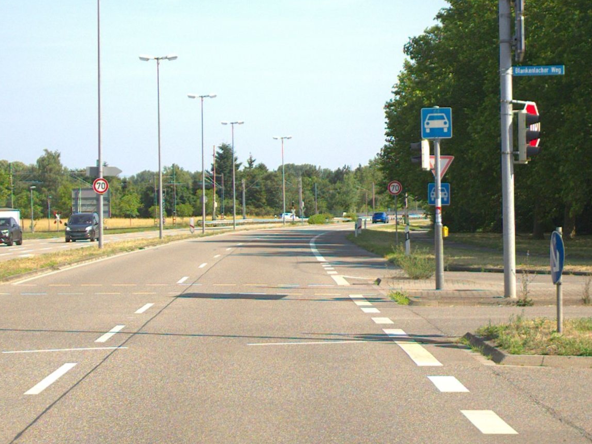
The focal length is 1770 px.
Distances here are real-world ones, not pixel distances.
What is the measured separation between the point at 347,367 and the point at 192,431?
5274 mm

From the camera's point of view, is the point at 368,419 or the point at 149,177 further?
the point at 149,177

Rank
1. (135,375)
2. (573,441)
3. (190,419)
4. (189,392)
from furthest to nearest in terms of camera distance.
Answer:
(135,375), (189,392), (190,419), (573,441)

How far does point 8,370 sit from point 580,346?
5.83 metres

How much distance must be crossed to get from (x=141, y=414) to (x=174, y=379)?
277cm

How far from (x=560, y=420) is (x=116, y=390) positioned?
3.99 metres

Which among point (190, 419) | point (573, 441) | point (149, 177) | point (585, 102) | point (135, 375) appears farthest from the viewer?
point (149, 177)

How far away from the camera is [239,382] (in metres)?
16.2

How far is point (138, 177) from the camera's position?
68.8 metres

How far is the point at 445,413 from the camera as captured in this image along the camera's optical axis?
1393 centimetres

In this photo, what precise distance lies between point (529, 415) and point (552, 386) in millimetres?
2372

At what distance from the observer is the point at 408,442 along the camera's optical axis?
39.8 ft

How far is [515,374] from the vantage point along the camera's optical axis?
17140 millimetres

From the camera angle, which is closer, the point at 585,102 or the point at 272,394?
the point at 272,394

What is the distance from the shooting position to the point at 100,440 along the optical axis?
1210 cm

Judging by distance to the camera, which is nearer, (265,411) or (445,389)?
(265,411)

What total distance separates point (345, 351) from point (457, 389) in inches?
166

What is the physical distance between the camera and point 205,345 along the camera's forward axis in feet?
67.0

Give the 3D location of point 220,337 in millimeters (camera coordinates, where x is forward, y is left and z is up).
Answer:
(21998, 941, -1419)

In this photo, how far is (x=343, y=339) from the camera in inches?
845

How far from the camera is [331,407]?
14232 mm

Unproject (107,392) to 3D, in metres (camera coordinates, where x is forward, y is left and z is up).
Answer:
(15.23, 1.62, -1.46)

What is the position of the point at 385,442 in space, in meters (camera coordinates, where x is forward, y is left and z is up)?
(12.04, -0.61, -1.48)
